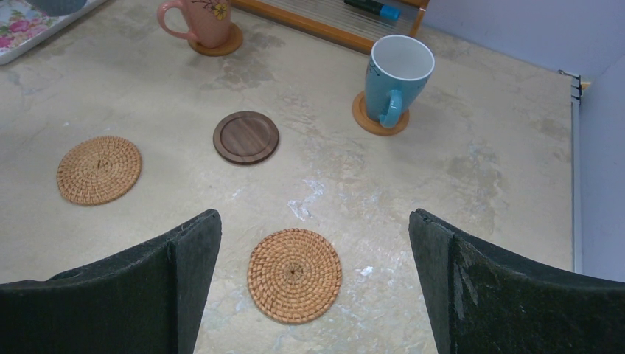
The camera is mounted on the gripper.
side shift to align with the dark brown coaster at (246, 136) ... Left 9.8 centimetres.
measured fingertip distance to the tan coaster at (293, 271) ... 23.3 centimetres.
end effector to the dark brown coaster at (246, 136) axial ... 24.5 centimetres.
